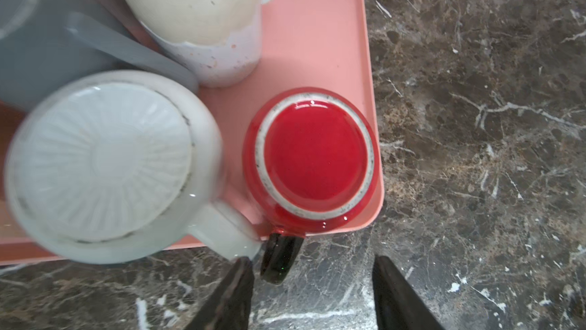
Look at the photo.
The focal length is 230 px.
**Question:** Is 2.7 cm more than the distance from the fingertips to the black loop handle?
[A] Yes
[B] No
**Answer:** B

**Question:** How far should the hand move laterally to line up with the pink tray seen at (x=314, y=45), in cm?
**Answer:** Right 0.5 cm

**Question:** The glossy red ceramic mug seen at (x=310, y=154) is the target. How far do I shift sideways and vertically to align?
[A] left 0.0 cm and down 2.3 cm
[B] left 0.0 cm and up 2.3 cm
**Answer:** B

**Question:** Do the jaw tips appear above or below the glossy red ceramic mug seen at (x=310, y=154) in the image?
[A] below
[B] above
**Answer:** A

